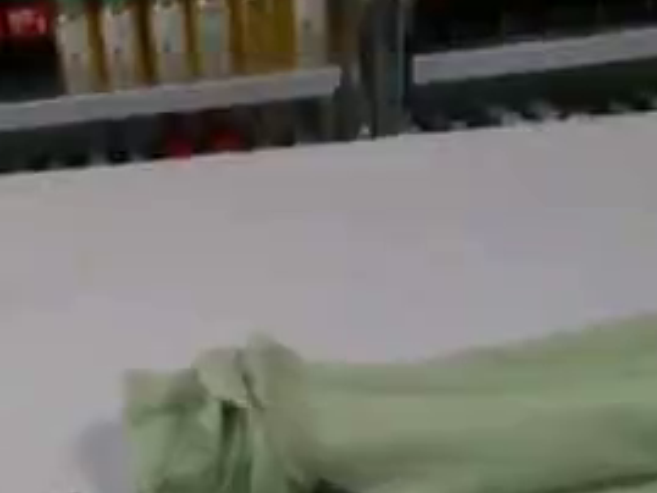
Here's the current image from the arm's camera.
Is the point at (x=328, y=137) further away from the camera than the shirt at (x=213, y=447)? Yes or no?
Yes
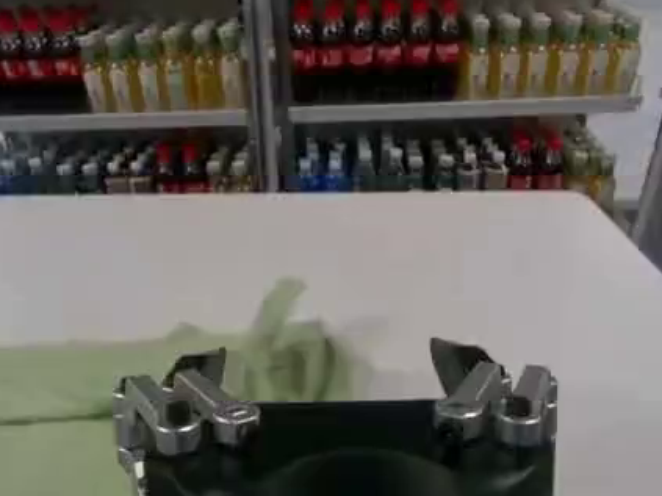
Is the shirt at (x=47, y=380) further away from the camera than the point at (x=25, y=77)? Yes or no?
No
